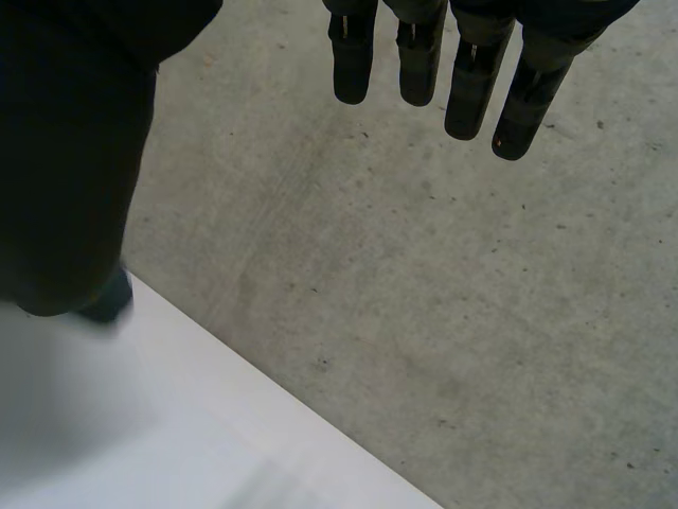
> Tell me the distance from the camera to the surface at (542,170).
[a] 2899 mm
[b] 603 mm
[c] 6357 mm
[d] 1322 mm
[b]
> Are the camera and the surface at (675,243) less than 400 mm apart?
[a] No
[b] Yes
[a]
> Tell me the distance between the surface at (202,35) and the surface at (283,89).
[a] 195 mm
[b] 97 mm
[a]
